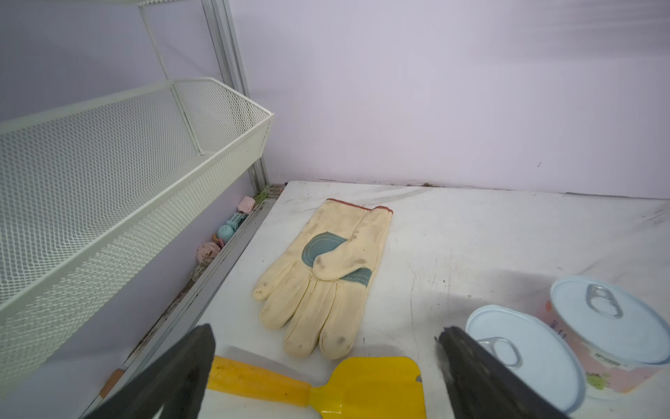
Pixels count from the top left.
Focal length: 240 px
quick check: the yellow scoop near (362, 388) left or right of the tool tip Right.
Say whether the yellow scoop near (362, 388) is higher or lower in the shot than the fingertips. Lower.
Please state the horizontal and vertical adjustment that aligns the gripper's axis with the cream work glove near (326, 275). 0.1 inches to the left and 4.9 inches down.
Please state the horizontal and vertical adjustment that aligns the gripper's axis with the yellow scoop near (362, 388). 1.2 inches to the right and 5.9 inches down.
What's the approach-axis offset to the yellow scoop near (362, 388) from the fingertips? ~2.4 inches.
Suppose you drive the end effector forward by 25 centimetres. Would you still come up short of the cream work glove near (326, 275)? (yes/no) No.
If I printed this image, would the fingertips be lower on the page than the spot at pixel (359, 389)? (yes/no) No.
